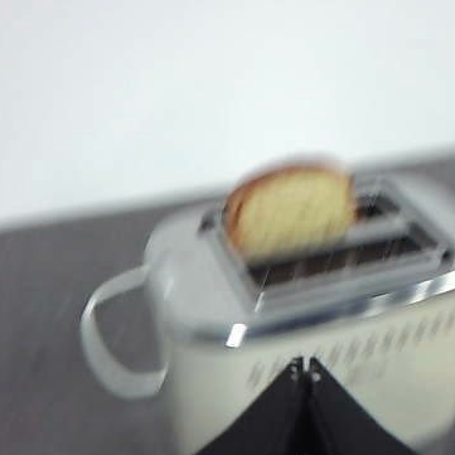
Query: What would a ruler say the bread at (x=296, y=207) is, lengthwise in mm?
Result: 105
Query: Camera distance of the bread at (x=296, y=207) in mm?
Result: 433
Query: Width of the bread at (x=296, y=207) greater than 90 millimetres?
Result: No
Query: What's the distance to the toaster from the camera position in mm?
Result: 374
